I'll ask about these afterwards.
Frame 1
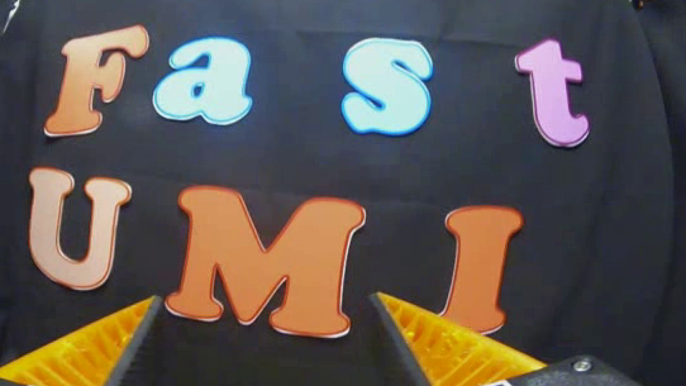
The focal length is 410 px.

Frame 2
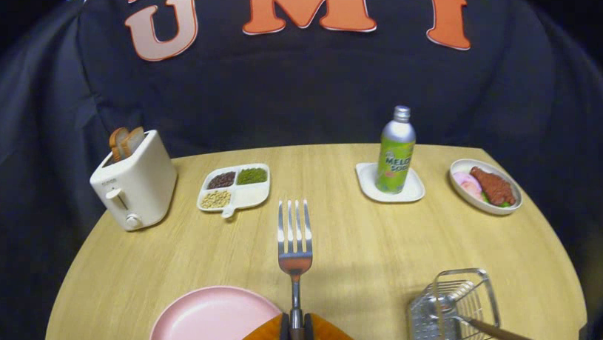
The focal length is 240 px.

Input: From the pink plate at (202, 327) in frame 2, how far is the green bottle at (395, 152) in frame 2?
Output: 44.7 centimetres
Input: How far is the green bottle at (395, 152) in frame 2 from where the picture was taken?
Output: 41.6 centimetres
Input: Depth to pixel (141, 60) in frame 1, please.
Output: 83.5 centimetres
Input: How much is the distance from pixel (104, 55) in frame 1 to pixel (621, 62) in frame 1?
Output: 128.7 centimetres
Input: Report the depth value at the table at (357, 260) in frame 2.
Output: 34.2 centimetres
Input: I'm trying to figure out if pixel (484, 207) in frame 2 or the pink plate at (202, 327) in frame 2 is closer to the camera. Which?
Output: The pink plate at (202, 327) in frame 2
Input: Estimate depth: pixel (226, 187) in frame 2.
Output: 52.1 centimetres
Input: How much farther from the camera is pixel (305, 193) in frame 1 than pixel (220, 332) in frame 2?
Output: 52.8 centimetres
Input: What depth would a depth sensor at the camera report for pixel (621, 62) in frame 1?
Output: 80.8 centimetres
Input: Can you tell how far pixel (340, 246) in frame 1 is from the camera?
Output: 74.7 centimetres
